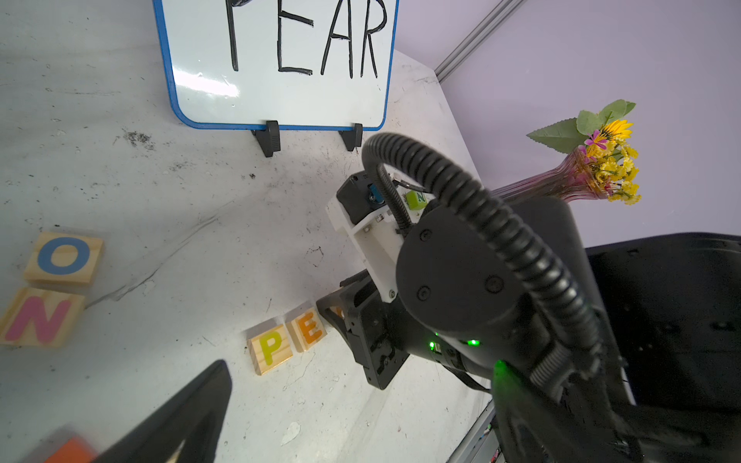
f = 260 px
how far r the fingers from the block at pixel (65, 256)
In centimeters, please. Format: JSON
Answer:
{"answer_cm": 21.4}
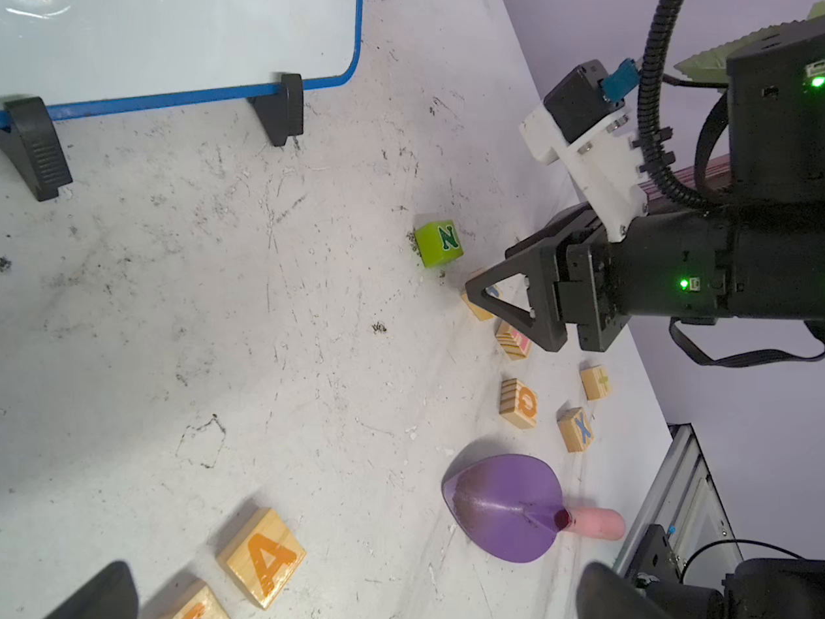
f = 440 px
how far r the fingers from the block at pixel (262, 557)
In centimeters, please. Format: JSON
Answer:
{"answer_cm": 12.6}
